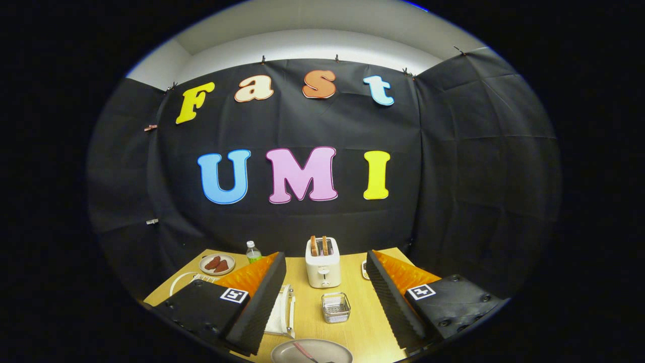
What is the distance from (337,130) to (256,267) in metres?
0.835

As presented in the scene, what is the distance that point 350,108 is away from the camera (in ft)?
2.701

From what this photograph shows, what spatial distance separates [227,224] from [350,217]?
27.23 inches

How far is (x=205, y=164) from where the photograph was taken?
71.1 cm

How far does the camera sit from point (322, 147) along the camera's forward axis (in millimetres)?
814

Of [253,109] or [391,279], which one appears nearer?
[391,279]

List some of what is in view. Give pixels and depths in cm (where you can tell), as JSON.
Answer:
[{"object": "spoon", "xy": [304, 350]}, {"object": "dish rack", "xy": [282, 310]}, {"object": "small wire basket", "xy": [336, 306]}, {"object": "white toaster", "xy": [323, 261], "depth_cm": 50.3}]

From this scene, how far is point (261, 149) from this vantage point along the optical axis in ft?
2.501

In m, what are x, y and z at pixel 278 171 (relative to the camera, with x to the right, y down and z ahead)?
(-0.236, -0.095, 0.787)

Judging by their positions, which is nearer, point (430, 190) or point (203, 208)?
point (203, 208)

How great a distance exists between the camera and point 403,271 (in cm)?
9.6

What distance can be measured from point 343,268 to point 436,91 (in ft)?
4.392

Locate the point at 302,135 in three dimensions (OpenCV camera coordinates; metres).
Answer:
(-0.123, -0.304, 0.790)

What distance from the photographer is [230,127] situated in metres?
0.716

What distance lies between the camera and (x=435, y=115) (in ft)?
2.594

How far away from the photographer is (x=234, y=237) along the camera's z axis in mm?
790

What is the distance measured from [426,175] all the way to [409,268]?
100.8cm

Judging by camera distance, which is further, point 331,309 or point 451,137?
point 451,137
